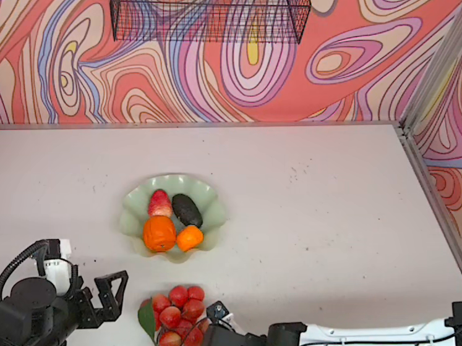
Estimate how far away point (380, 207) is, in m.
1.060
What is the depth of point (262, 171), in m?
1.146
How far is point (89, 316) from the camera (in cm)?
66.8
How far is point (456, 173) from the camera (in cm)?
108.2
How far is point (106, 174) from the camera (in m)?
1.126
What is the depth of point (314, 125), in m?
1.289
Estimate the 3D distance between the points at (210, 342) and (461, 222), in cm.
77.6
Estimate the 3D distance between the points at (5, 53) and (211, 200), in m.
0.613
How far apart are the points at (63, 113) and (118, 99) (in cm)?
16.1
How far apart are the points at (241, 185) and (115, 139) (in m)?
0.381
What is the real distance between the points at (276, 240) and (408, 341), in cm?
53.0
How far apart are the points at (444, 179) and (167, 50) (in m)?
0.760
